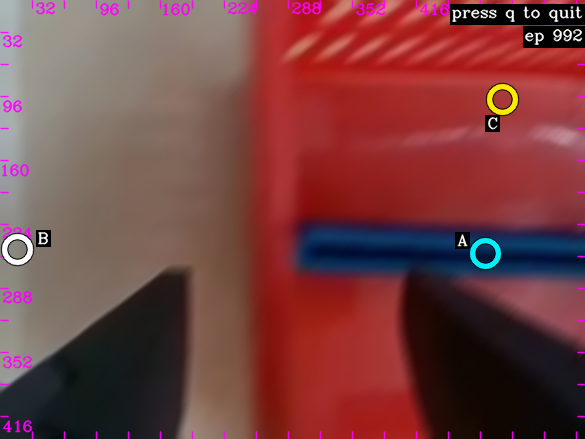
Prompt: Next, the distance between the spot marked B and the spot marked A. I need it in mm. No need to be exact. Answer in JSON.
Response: {"answer_mm": 104}

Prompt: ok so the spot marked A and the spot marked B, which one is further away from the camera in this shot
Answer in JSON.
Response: {"answer": "spot marked A"}

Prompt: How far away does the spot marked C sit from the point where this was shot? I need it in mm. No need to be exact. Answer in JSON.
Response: {"answer_mm": 167}

